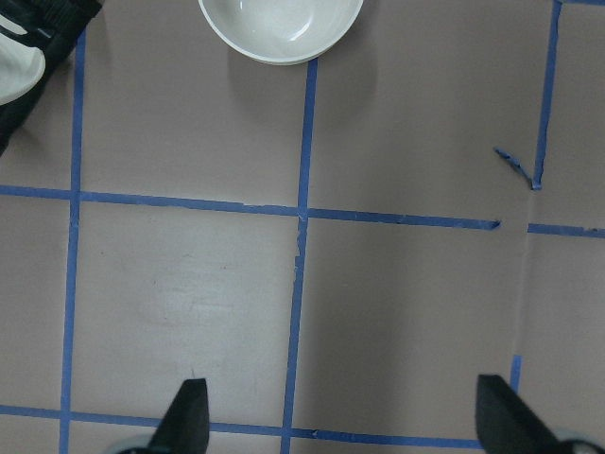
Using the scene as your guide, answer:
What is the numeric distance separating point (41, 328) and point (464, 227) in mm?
461

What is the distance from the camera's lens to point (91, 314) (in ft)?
1.523

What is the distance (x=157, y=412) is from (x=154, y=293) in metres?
0.130

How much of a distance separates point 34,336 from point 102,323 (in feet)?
0.247

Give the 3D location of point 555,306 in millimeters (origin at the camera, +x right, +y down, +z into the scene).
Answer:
(264, 86, 463)

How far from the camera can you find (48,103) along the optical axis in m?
0.450

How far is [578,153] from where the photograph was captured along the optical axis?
45.1 centimetres

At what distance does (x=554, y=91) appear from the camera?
44.7 centimetres

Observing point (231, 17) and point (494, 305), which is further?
point (494, 305)

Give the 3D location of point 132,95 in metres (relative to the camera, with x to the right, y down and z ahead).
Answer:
(-0.179, -0.135, 0.449)

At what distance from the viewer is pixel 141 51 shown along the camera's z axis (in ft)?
1.464

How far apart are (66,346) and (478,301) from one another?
442 mm

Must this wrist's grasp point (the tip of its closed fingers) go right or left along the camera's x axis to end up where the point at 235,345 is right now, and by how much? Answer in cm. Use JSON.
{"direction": "left", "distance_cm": 8.7}

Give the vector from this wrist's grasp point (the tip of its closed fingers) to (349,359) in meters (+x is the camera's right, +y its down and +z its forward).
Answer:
(0.034, 0.084, 0.307)

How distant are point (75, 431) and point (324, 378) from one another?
27.7cm

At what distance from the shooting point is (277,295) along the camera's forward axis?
462 mm

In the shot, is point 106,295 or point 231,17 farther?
point 106,295

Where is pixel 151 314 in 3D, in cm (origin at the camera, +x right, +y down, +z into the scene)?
(-16.4, 9.4, 46.4)

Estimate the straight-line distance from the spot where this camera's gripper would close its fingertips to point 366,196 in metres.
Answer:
0.312

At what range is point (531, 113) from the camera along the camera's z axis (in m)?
0.449

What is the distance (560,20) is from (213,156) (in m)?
0.380

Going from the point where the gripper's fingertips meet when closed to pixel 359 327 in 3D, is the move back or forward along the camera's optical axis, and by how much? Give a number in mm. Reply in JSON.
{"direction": "forward", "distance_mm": 304}

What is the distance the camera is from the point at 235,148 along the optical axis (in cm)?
45.2

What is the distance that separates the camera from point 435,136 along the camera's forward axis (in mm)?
451
